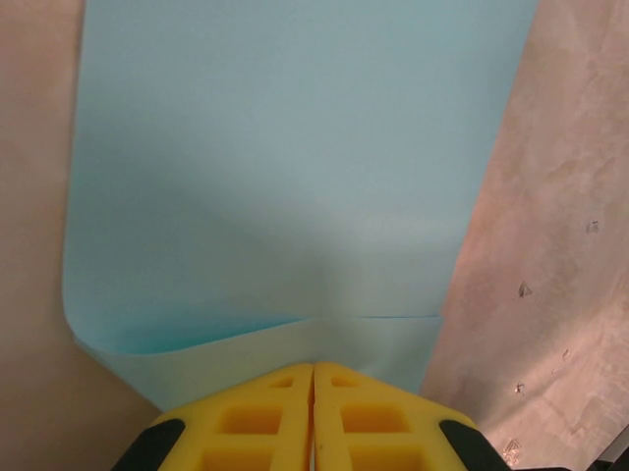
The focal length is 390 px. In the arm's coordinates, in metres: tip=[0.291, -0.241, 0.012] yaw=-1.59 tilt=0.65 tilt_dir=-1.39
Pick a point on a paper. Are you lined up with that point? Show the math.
Paper: at (280, 159)
Where the gripper would land if lowered straight down: (311, 379)
Error right in the image: about -0.007 m
Error up in the image: about 0.054 m
Image right, in the arm's axes = (cos(yaw), sin(yaw)) = (cos(-1.59), sin(-1.59)) = (-0.019, -1.000)
Image up, in the arm's axes = (-sin(yaw), cos(yaw)) = (1.000, -0.019)
Move = error right * image right + error up * image up = -0.007 * (-0.019, -1.000) + 0.054 * (1.000, -0.019) = (0.054, 0.006) m
Target = tip + move = (0.291, -0.241) + (0.054, 0.006) = (0.345, -0.235) m
Distance to move = sqrt(0.054^2 + 0.006^2) = 0.054 m
Lined up (within 0.02 m)? 0.054 >= 0.02, so no
